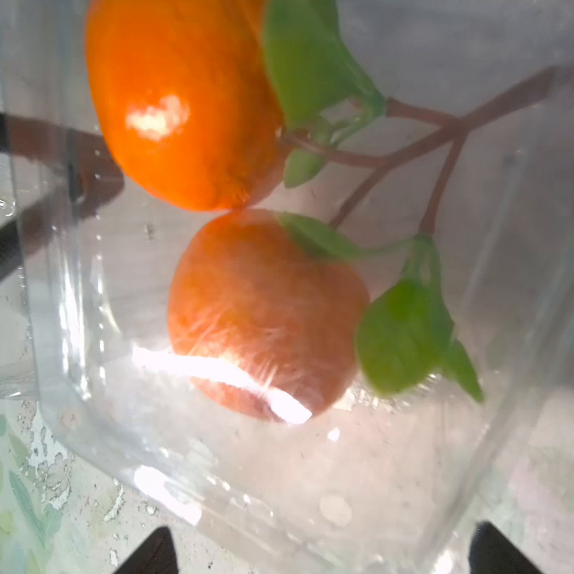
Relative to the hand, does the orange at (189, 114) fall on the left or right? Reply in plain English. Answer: Looks like left.
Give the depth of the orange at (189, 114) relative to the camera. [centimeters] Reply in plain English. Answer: Close to 9.1cm.
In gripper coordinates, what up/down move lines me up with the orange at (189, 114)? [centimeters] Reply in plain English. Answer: In the tool frame, the vertical correction needed to align with the orange at (189, 114) is 9.1cm up.
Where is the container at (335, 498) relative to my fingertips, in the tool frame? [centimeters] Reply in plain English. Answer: Go 1.0cm to the right, 5.8cm down and 6.1cm forward.
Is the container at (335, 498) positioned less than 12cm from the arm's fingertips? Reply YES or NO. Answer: YES
